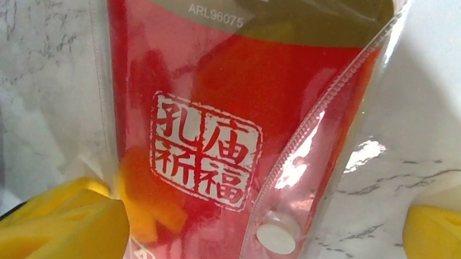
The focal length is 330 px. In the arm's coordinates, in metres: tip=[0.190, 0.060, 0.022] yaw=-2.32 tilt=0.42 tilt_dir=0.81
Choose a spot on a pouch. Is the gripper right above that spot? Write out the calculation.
Pouch: pixel (240, 99)
Where the gripper would land: (275, 203)
Error right in the image ~ -0.011 m
Error up in the image ~ 0.034 m
Image right, in the arm's axes = (cos(yaw), sin(yaw)) = (cos(-2.32), sin(-2.32)) = (-0.681, -0.732)
Image up, in the arm's axes = (-sin(yaw), cos(yaw)) = (0.732, -0.681)
Move = error right * image right + error up * image up = -0.011 * (-0.681, -0.732) + 0.034 * (0.732, -0.681) = (0.032, -0.015) m
Goal = tip + move = (0.190, 0.060) + (0.032, -0.015) = (0.222, 0.045) m
Length of the move = sqrt(0.032**2 + (-0.015)**2) = 0.035 m
Lined up (within 0.02 m)? 0.035 >= 0.02, so no
